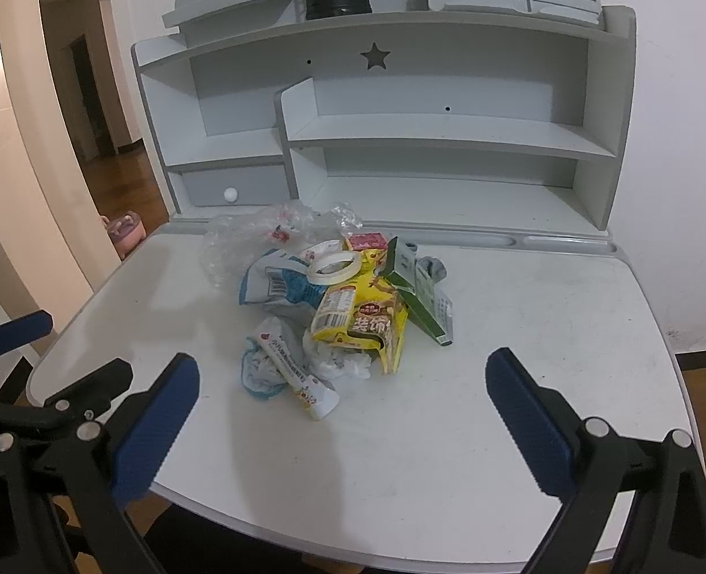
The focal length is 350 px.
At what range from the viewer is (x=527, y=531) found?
188 mm

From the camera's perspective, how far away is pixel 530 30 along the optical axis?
389 millimetres

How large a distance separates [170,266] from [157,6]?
21.60 inches

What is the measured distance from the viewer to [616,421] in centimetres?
23.3

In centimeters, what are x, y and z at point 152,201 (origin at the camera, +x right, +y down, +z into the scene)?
(-155.7, -63.3, 234.2)

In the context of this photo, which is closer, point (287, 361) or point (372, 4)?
point (287, 361)

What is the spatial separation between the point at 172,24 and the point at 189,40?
88 millimetres

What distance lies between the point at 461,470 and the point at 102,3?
489.3 centimetres

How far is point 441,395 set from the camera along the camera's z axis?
11.53 inches

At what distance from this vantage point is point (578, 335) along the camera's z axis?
1.030 ft

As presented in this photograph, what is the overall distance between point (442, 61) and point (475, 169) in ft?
0.66

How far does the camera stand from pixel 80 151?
3.26m

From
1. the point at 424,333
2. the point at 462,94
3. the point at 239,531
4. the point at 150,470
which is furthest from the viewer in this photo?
the point at 462,94

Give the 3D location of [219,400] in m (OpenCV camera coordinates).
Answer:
(-0.126, 0.110, 0.307)

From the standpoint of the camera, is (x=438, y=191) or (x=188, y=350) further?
(x=438, y=191)

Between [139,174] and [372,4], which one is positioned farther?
[139,174]

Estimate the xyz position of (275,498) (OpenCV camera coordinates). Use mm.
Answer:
(-59, 167, 234)

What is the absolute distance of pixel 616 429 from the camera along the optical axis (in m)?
0.23

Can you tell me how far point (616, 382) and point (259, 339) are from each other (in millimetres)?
349

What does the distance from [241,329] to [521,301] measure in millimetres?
315

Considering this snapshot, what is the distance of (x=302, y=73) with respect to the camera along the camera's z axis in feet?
1.73

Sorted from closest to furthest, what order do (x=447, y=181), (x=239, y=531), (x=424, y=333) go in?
(x=239, y=531) < (x=424, y=333) < (x=447, y=181)

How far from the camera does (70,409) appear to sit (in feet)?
0.33
